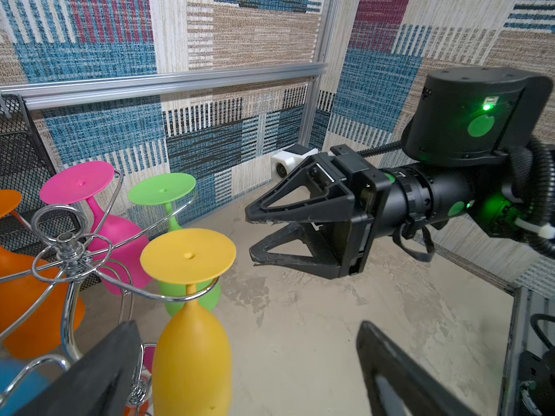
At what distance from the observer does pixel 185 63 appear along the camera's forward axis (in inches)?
19.15

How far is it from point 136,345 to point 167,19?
54.0 centimetres

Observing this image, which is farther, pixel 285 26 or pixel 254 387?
pixel 285 26

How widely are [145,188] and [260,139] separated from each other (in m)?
0.597

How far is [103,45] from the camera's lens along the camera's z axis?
0.362 metres

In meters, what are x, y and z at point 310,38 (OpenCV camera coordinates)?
(0.100, -0.503, 0.747)

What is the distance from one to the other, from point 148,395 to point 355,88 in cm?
89.3

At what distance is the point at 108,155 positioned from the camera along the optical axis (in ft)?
1.492

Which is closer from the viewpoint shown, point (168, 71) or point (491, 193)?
point (491, 193)

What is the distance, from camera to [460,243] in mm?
766

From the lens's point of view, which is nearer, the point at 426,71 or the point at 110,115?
the point at 110,115

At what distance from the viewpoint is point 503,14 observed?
0.544 metres

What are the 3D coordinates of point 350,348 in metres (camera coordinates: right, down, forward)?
(0.140, 0.262, 0.497)

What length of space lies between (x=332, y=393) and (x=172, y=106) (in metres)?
0.631

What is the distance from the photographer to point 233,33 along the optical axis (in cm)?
54.0

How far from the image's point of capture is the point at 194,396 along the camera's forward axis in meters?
0.196

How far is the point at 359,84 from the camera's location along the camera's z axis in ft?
2.527
